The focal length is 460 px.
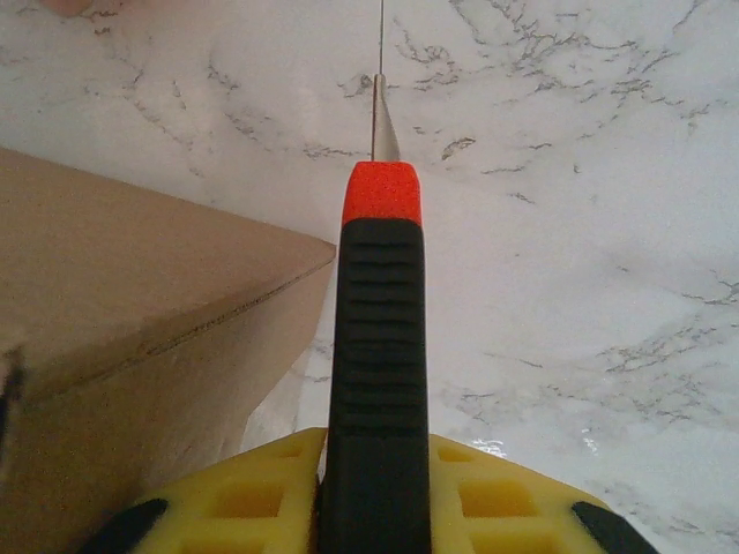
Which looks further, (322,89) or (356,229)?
(322,89)

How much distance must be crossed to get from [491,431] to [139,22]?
0.754 ft

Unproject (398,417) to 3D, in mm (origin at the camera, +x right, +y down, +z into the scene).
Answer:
(4, 19, 62)

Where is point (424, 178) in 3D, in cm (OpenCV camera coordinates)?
(2.3, -4.2, 18.8)

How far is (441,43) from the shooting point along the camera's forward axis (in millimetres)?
180

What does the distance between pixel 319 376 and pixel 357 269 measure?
5.57 inches

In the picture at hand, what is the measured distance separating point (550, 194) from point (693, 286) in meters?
0.071

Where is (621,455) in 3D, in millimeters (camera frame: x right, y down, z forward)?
(110, 76, 197)

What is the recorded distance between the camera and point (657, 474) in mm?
197

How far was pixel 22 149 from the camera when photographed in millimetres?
198

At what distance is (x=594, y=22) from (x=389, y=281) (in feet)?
0.556

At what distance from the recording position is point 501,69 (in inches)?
7.09

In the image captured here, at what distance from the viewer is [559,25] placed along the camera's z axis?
176 millimetres

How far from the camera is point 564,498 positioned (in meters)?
0.066

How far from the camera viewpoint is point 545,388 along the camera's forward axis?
0.641ft

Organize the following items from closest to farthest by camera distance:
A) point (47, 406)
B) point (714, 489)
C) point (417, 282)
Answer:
point (47, 406) → point (417, 282) → point (714, 489)

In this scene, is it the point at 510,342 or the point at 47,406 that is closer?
the point at 47,406

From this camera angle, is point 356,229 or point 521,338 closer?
point 356,229

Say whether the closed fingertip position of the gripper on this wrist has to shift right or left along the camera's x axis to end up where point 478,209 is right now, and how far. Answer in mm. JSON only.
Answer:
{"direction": "right", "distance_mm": 45}

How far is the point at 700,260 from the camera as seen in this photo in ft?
0.604

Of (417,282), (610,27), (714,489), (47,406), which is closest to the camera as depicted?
(47,406)

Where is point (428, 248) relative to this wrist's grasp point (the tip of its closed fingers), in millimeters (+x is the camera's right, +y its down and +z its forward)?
(24, -49, 98)

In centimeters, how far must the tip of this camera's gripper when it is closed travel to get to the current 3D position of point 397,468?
3.6

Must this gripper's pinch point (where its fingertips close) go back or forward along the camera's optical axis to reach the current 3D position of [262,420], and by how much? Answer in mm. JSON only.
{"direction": "forward", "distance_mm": 113}

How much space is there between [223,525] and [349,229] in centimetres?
4.6

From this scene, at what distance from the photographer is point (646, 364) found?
0.191 metres

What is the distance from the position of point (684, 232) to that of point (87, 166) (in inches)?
9.99
